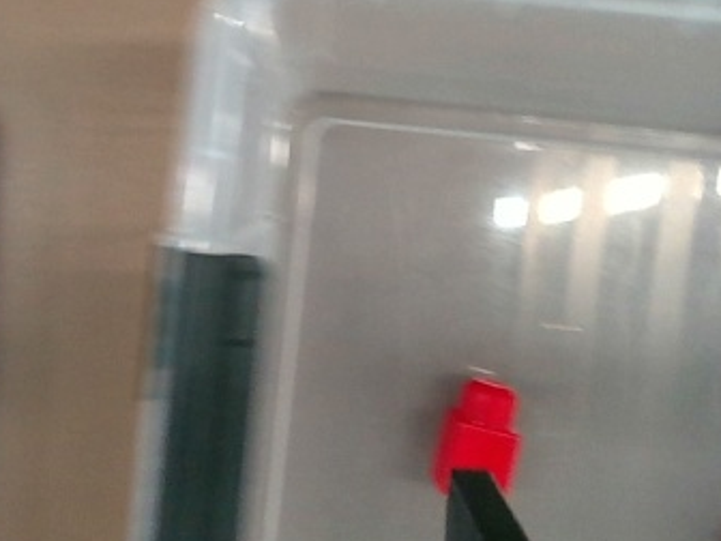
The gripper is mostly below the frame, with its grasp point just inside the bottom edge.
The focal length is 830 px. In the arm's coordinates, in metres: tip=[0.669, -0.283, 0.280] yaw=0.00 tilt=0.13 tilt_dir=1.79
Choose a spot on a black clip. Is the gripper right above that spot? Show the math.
Black clip: pixel (198, 475)
Spot straight below the gripper: (233, 402)
Gap right in the picture ≈ -0.012 m
Gap up in the picture ≈ -0.024 m
Picture right, in the arm's axes = (cos(yaw), sin(yaw)) = (cos(0.00), sin(0.00)) = (1.000, 0.000)
Picture up, in the arm's axes = (-sin(yaw), cos(yaw)) = (0.000, 1.000)
Move = gap right × picture right + gap up × picture up = -0.012 × (1.000, 0.000) + (-0.024) × (0.000, 1.000) = (-0.012, -0.024) m
Goal = tip + move = (0.669, -0.283) + (-0.012, -0.024) = (0.657, -0.307) m
Distance to move = √((-0.012)² + (-0.024)²) = 0.027 m
Lined up (within 0.02 m)? 0.027 ≥ 0.02, so no
